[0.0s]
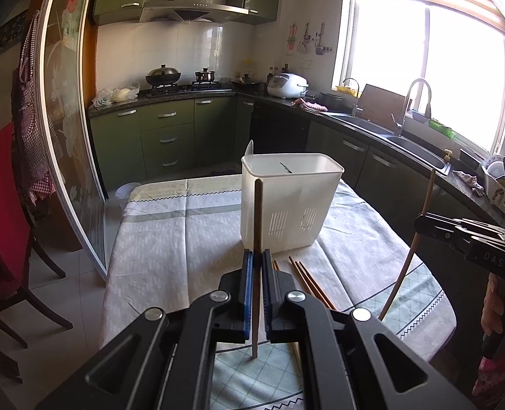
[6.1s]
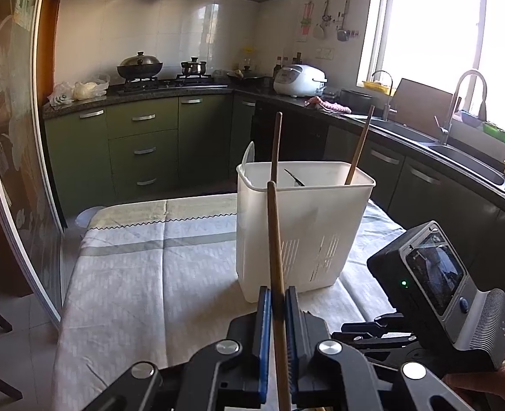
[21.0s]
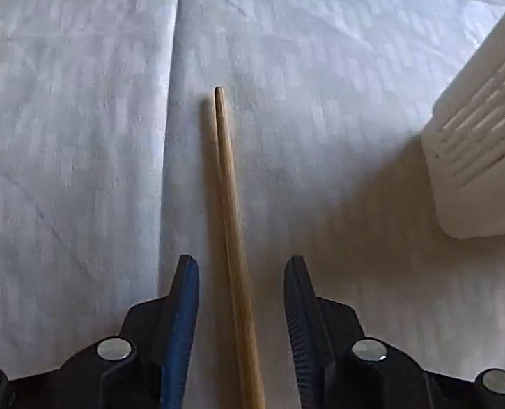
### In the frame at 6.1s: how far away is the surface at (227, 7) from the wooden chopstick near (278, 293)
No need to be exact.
2.5m.

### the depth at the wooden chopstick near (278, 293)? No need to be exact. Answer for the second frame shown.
0.1m.

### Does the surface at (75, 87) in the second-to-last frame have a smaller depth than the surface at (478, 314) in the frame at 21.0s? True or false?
False.

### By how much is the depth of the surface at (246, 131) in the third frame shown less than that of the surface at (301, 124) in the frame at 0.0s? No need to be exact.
1.0m.

